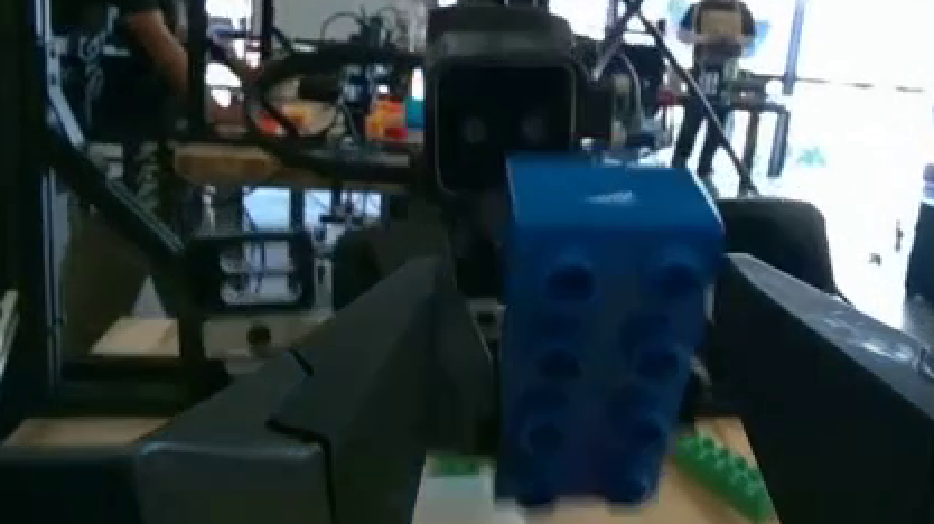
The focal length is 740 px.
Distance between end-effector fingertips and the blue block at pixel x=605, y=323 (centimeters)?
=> 0.5
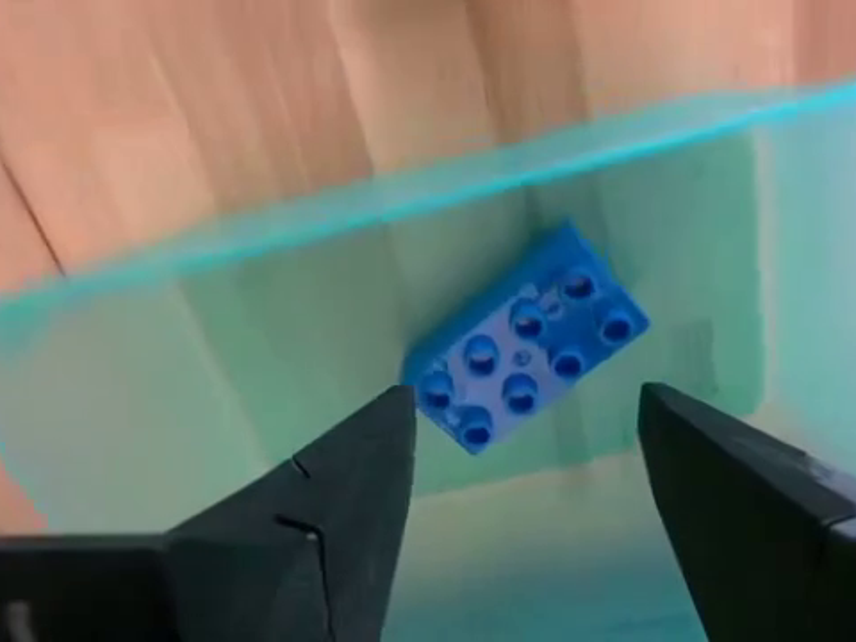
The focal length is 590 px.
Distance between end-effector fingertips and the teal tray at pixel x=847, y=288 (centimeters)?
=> 12.1
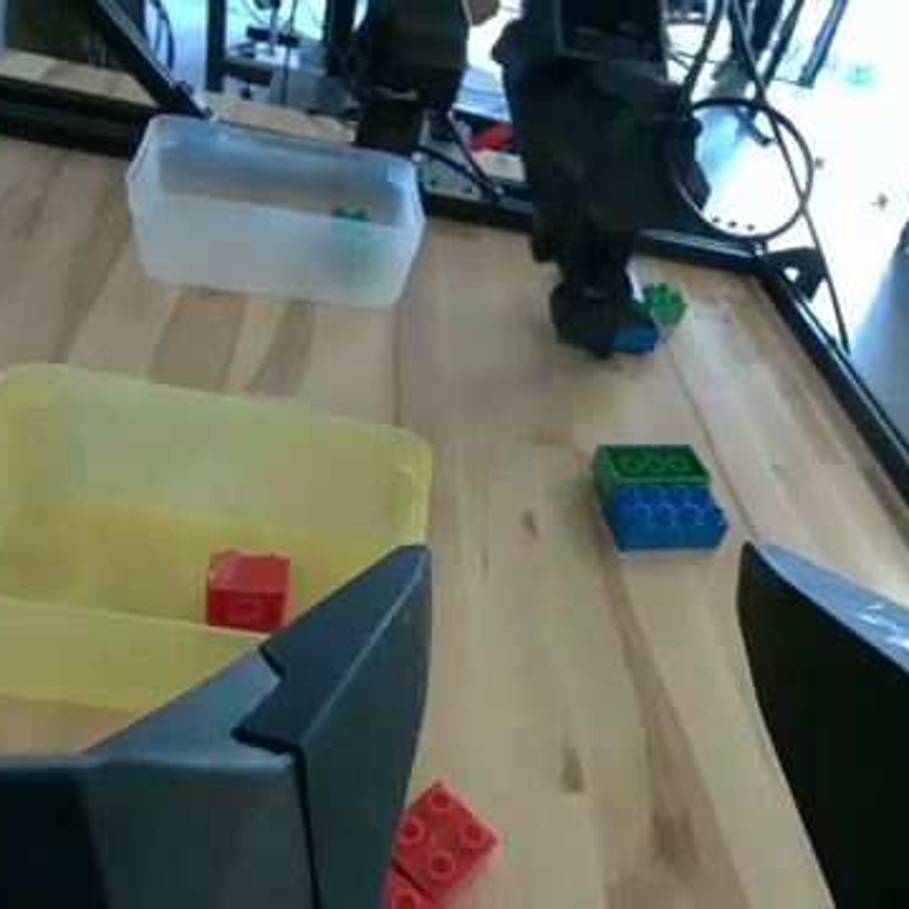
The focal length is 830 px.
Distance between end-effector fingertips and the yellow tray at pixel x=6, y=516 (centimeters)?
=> 34.1
